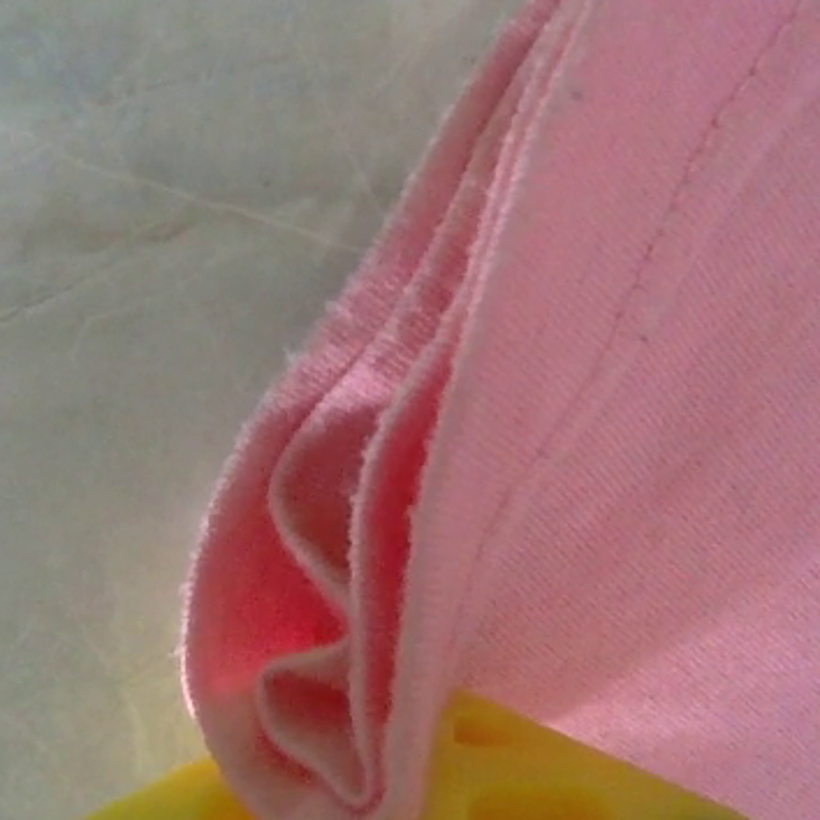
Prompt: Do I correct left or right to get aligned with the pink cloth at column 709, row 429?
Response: With the gripper as reference, the pink cloth at column 709, row 429 sits to the right.

